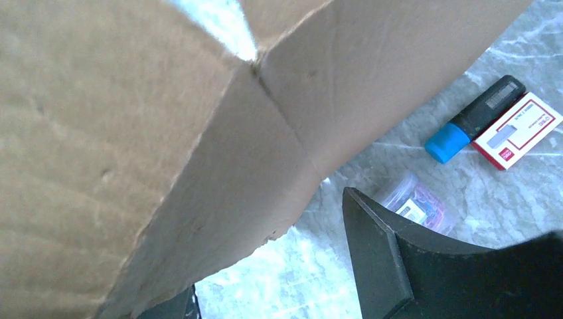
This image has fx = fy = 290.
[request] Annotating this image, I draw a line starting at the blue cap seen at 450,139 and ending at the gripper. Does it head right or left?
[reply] Left.
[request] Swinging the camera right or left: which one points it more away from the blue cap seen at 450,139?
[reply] Left.
